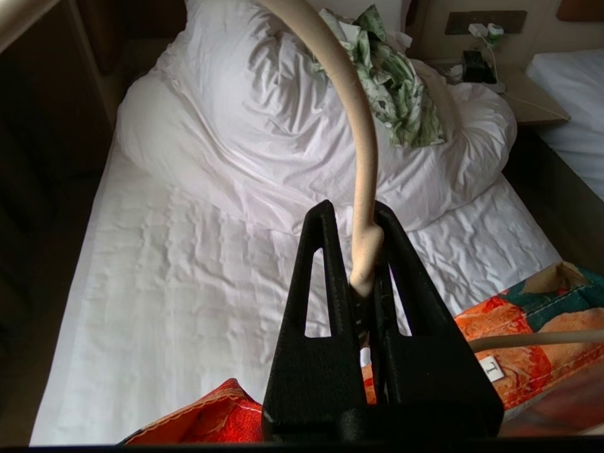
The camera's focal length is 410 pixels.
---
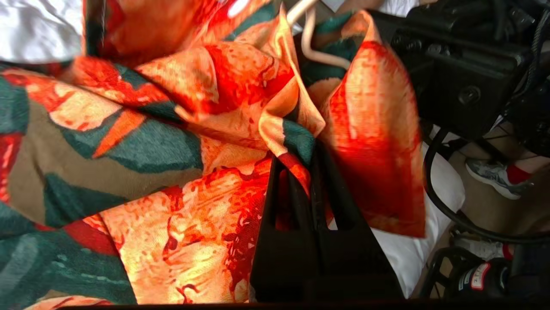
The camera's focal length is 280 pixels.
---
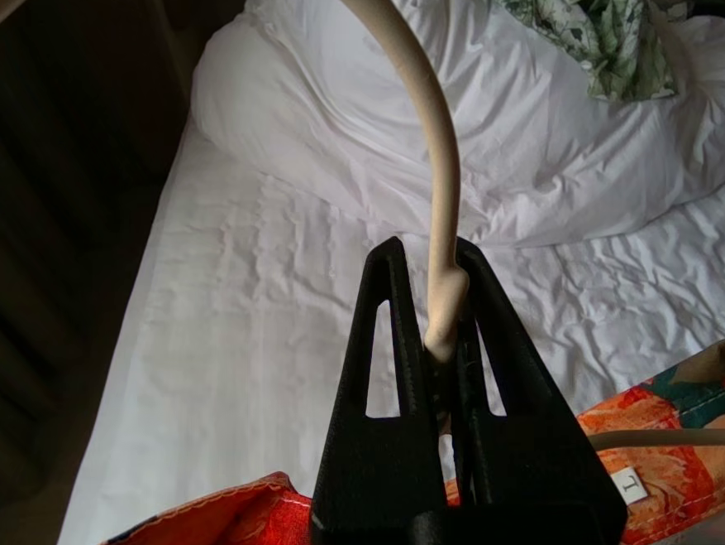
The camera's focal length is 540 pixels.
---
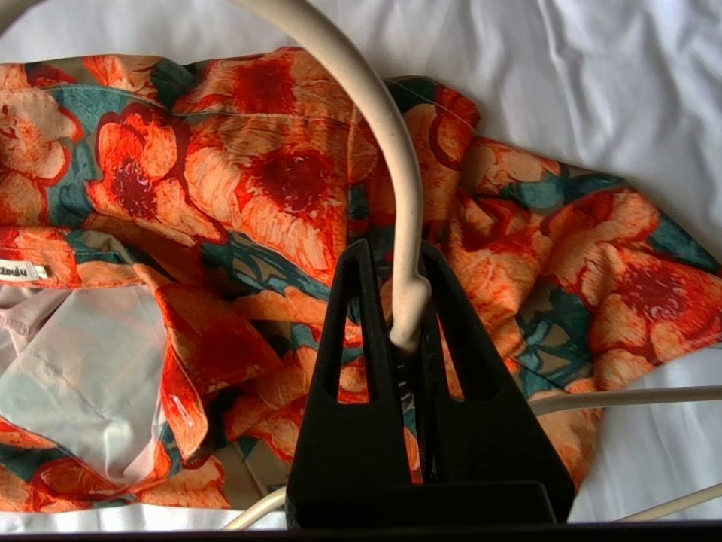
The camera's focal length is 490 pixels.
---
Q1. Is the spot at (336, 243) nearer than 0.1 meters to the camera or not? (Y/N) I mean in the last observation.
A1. N

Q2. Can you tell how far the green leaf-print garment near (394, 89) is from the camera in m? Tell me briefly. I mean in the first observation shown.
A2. 0.95 meters or so.

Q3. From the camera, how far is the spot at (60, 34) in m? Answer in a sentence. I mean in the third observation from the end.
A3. The camera is 0.49 meters from the spot at (60, 34).

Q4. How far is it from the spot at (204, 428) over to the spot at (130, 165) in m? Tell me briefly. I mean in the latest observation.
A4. Somewhere around 0.16 meters.

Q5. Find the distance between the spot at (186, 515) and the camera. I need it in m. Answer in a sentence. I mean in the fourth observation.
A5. That's 0.33 meters.

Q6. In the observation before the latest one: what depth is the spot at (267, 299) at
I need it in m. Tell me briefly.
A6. 0.86 meters or so.

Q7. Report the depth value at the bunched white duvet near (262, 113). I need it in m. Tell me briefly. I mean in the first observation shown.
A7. About 0.89 meters from the camera.

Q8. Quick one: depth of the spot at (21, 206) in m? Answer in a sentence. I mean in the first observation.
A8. It's about 1.68 meters away.

